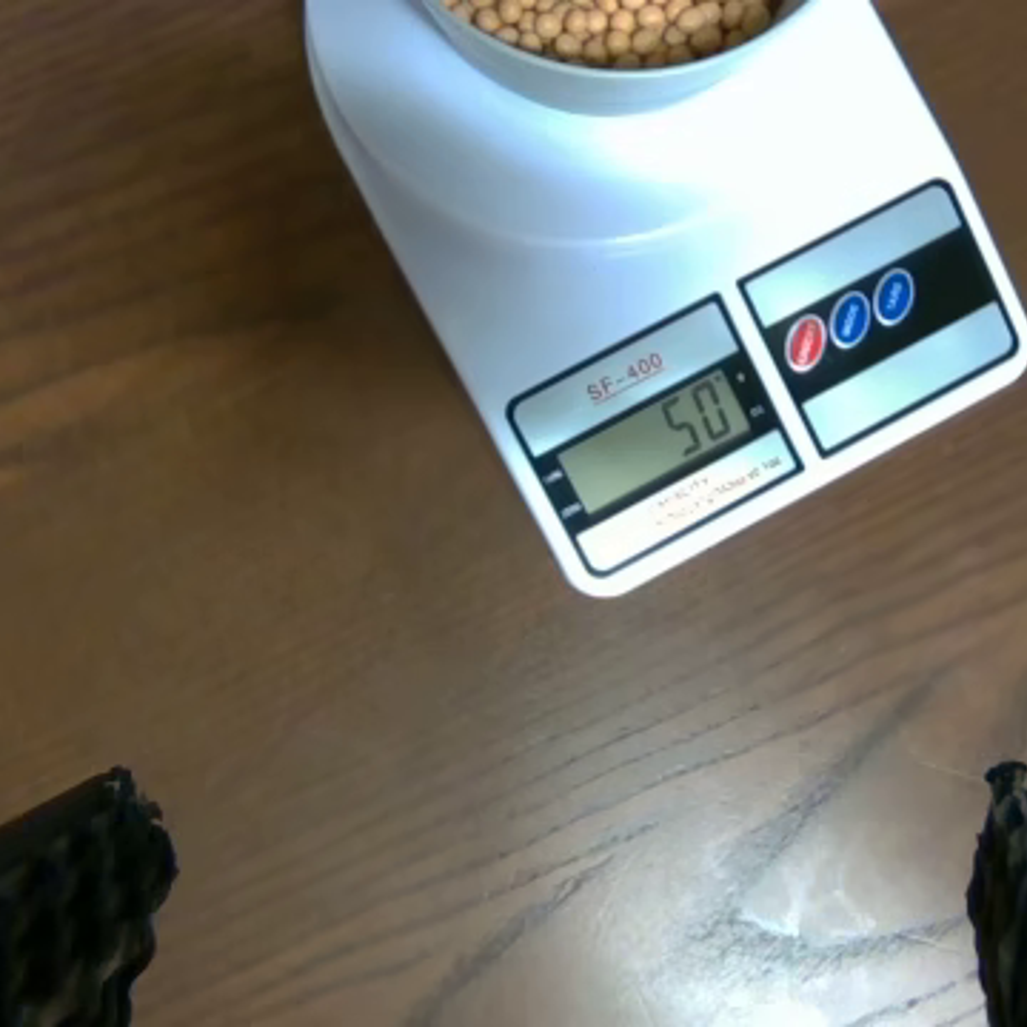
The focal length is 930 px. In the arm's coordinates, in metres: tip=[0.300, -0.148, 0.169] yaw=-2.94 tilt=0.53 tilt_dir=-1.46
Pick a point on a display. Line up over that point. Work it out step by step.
Display: at (694, 417)
Where the gripper would land: (542, 672)
Offset right in the image ≈ 0.041 m
Offset up in the image ≈ 0.072 m
Image right, in the arm's axes = (cos(yaw), sin(yaw)) = (cos(-2.94), sin(-2.94)) = (-0.980, -0.200)
Image up, in the arm's axes = (-sin(yaw), cos(yaw)) = (0.200, -0.980)
Move = offset right × image right + offset up × image up = 0.041 × (-0.980, -0.200) + 0.072 × (0.200, -0.980) = (-0.026, -0.079) m
New position = tip + move = (0.300, -0.148) + (-0.026, -0.079) = (0.274, -0.227) m
Distance to move = √((-0.026)² + (-0.079)²) = 0.083 m
Lined up before the move (within 0.02 m)? 0.083 ≥ 0.02, so no
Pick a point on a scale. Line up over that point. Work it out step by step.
Scale: at (706, 275)
Where the gripper would land: (542, 672)
Offset right in the image ≈ 0.043 m
Offset up in the image ≈ 0.111 m
Image right, in the arm's axes = (cos(yaw), sin(yaw)) = (cos(-2.94), sin(-2.94)) = (-0.980, -0.200)
Image up, in the arm's axes = (-sin(yaw), cos(yaw)) = (0.200, -0.980)
Move = offset right × image right + offset up × image up = 0.043 × (-0.980, -0.200) + 0.111 × (0.200, -0.980) = (-0.020, -0.117) m
New position = tip + move = (0.300, -0.148) + (-0.020, -0.117) = (0.280, -0.265) m
Distance to move = √((-0.020)² + (-0.117)²) = 0.119 m
Lined up before the move (within 0.02 m)? 0.119 ≥ 0.02, so no
